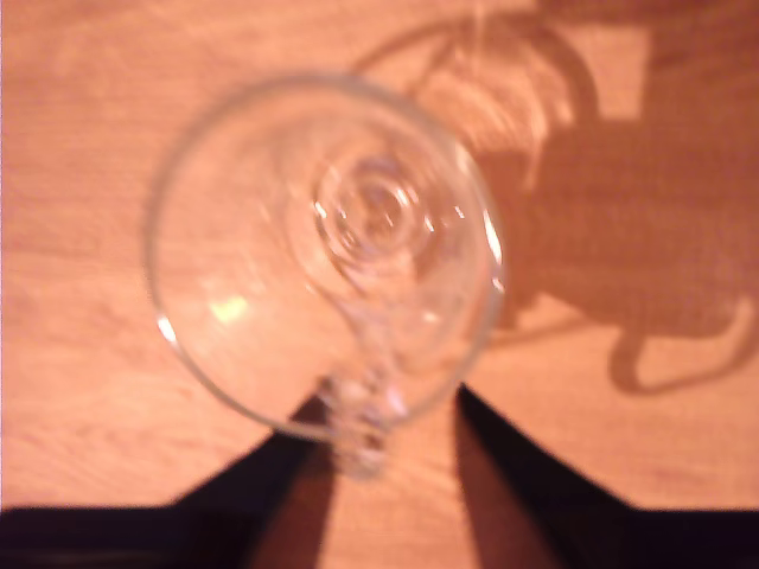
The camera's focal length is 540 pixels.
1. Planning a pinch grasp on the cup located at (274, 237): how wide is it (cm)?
14.2 centimetres
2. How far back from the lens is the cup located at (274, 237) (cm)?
20.9 centimetres
